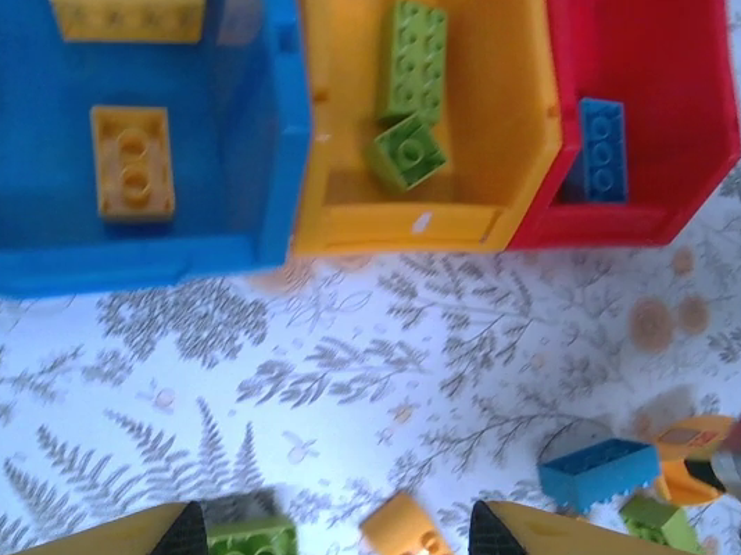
### Of the yellow plastic bin @ (497, 133) and the red plastic bin @ (654, 54), which one is farther from the gripper's fingertips?
Options: the red plastic bin | the yellow plastic bin
the red plastic bin

### do the fingertips overshoot the lime green brick @ (404, 154) when the gripper goes 10 centimeters forward?
Options: Yes | No
No

### In the photo, does the lime green brick @ (404, 154) sit to the right or to the left of the fingertips?
Options: left | right
right

### Should the gripper move down or up in the image to line up with the lime green brick @ (404, 154)?
Options: down | up
up

